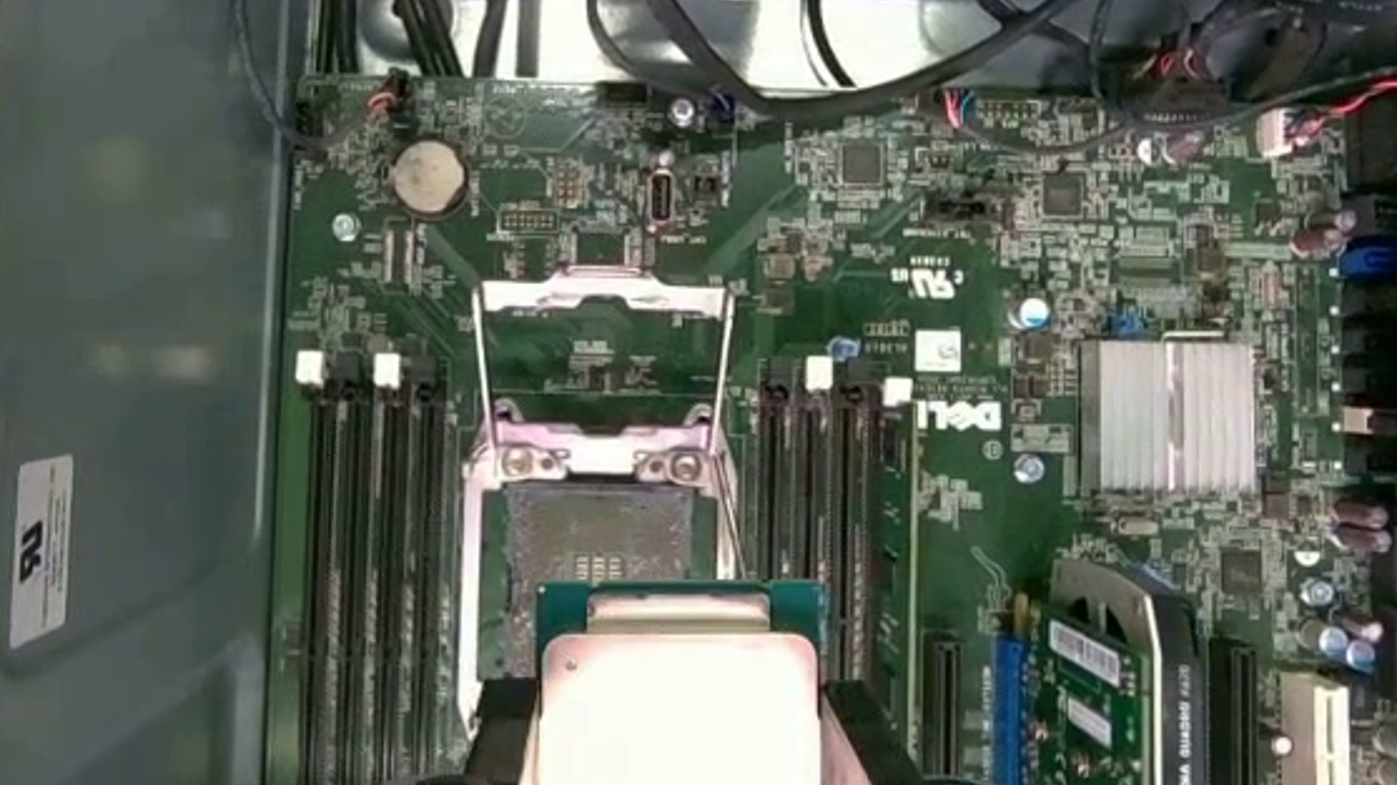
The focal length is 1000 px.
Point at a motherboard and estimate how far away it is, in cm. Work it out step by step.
Pixel: (623, 334)
Endpoints: (280, 441), (1368, 516)
Size in the image = sqrt((1368 - 280)^2 + (516 - 441)^2) = 1091 px
Real size ≈ 30.3 cm
Depth = focal length * real size / size in the image = 1000 * 30.3 / 1091 = 27.8 cm
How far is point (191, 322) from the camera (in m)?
0.227
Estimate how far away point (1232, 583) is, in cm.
27.8
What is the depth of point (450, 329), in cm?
28.1
